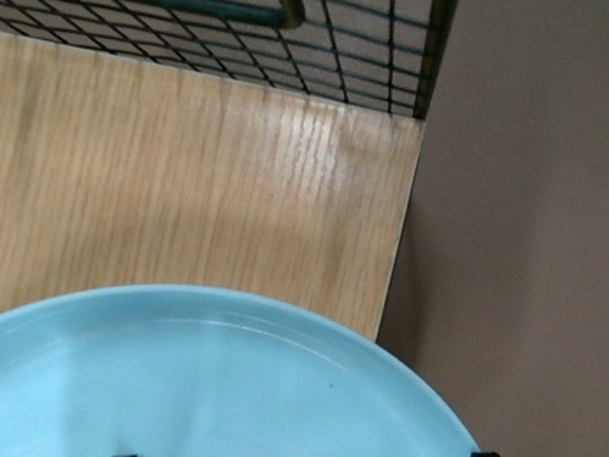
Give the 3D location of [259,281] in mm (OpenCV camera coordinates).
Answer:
(-12, 15, 159)

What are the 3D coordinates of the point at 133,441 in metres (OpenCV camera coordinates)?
(-0.047, 0.058, 0.152)

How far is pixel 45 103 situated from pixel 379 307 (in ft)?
0.377

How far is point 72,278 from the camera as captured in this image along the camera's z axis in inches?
6.57

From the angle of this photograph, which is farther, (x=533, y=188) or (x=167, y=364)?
(x=533, y=188)

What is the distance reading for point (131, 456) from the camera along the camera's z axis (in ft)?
0.484

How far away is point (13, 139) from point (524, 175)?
248 mm

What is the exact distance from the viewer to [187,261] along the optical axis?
0.533 ft

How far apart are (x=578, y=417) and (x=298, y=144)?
242mm

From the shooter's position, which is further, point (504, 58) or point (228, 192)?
point (504, 58)

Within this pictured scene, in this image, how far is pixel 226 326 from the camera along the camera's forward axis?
5.76 inches

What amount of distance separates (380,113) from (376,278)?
0.047m

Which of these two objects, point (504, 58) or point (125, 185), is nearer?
point (125, 185)

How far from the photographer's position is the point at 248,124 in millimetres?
162

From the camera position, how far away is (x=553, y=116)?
0.305 meters

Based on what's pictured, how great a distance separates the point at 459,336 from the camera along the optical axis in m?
0.306

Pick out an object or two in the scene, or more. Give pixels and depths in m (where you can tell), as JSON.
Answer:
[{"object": "pale-blue plate", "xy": [238, 404], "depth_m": 0.148}, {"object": "wooden-topped wire rack", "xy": [138, 159]}]

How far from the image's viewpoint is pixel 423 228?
0.312m
